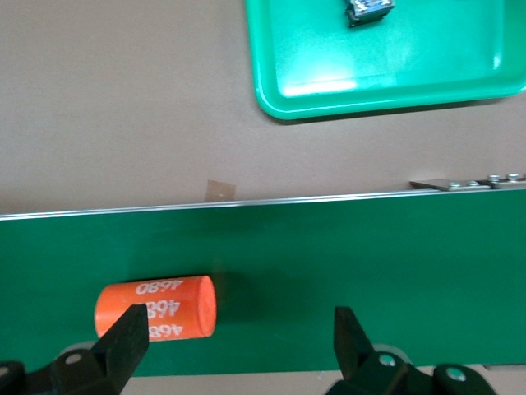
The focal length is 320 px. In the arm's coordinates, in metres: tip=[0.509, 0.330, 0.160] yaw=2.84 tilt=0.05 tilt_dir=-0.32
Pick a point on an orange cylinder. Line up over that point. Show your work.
Orange cylinder: at (182, 308)
Where the gripper would land: (256, 259)
Offset right in the image ≈ -0.050 m
Offset up in the image ≈ -0.023 m
Image right, in the arm's axes = (cos(yaw), sin(yaw)) = (cos(2.84), sin(2.84)) = (-0.955, 0.297)
Image up, in the arm's axes = (-sin(yaw), cos(yaw)) = (-0.297, -0.955)
Move = offset right × image right + offset up × image up = -0.050 × (-0.955, 0.297) + (-0.023) × (-0.297, -0.955) = (0.055, 0.007) m
Goal = tip + move = (0.509, 0.330) + (0.055, 0.007) = (0.564, 0.337) m
Length of the move = √(0.055² + 0.007²) = 0.055 m
Already lined up (within 0.02 m)? 0.055 ≥ 0.02, so no
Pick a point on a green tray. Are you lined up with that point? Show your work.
Green tray: at (436, 51)
Where the gripper would land: (256, 259)
Offset right in the image ≈ 0.166 m
Offset up in the image ≈ 0.179 m
Image right, in the arm's axes = (cos(yaw), sin(yaw)) = (cos(2.84), sin(2.84)) = (-0.955, 0.297)
Image up, in the arm's axes = (-sin(yaw), cos(yaw)) = (-0.297, -0.955)
Move = offset right × image right + offset up × image up = 0.166 × (-0.955, 0.297) + 0.179 × (-0.297, -0.955) = (-0.212, -0.122) m
Goal = tip + move = (0.509, 0.330) + (-0.212, -0.122) = (0.297, 0.208) m
Length of the move = √((-0.212)² + (-0.122)²) = 0.245 m
Lined up (within 0.02 m)? 0.245 ≥ 0.02, so no
